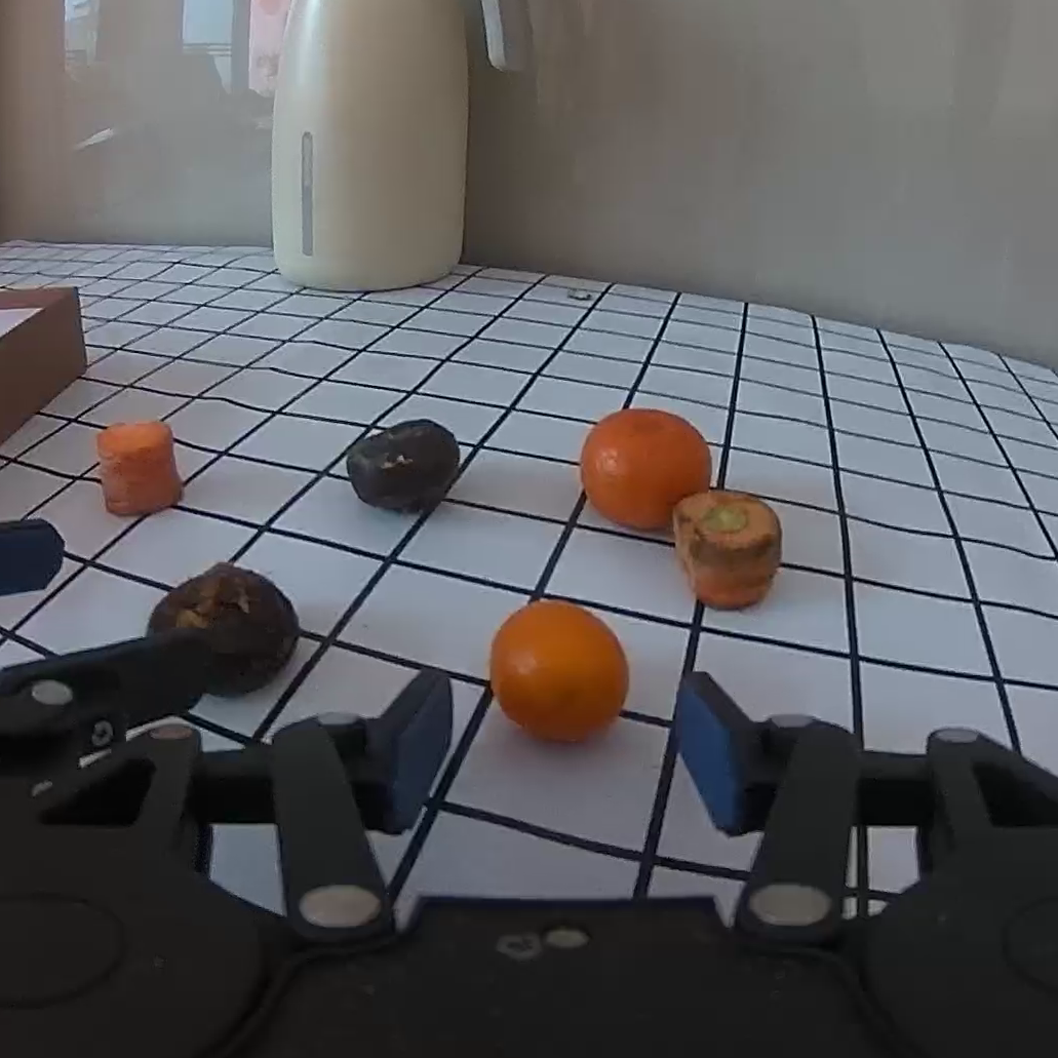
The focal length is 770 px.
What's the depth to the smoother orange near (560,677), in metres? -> That's 0.161 m.
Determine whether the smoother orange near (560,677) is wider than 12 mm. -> Yes.
